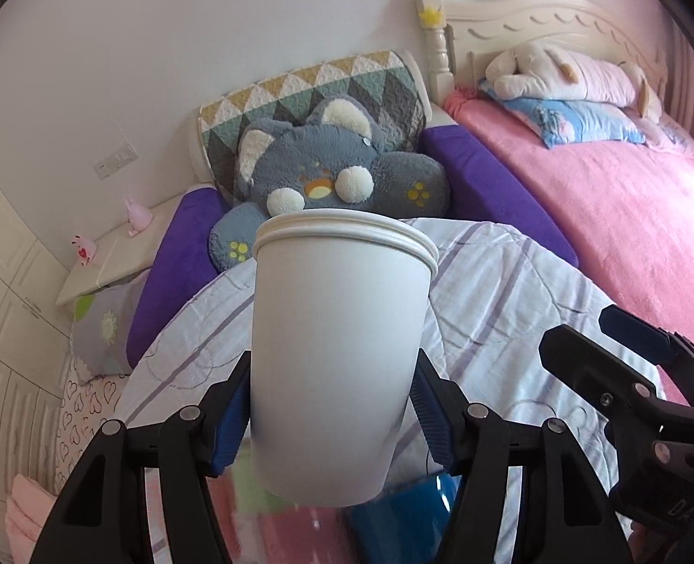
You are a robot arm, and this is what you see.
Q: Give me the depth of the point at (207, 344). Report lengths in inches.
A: Approximately 9.8 in
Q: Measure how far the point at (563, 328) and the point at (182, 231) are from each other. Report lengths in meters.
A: Approximately 0.783 m
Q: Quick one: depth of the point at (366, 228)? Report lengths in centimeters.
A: Approximately 8.3 cm
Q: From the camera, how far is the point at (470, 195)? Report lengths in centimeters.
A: Approximately 53.3 cm
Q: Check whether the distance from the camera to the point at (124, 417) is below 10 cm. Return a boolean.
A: False
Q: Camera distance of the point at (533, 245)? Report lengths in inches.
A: Approximately 9.5 in
